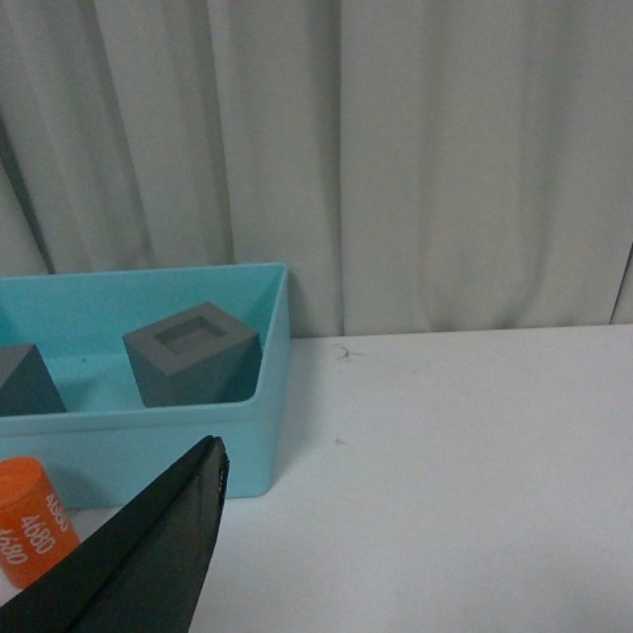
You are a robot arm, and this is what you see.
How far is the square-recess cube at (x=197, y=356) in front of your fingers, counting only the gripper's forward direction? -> 29.4 centimetres
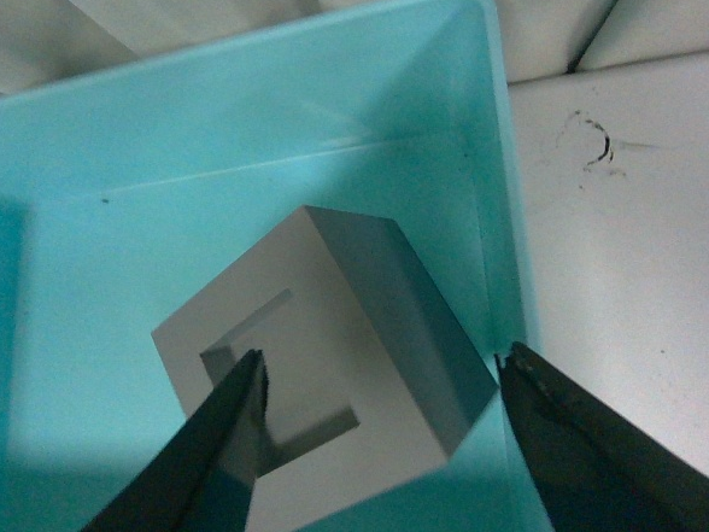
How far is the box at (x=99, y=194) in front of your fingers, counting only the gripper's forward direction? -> 21.6 centimetres
